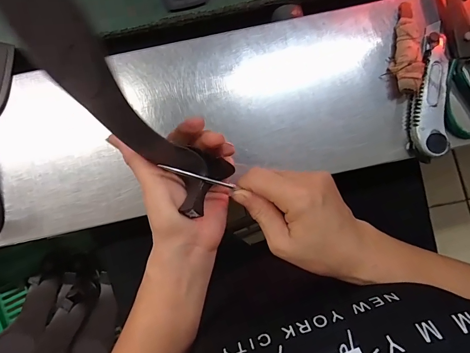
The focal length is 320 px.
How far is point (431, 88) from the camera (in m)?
0.364
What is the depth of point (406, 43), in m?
0.366
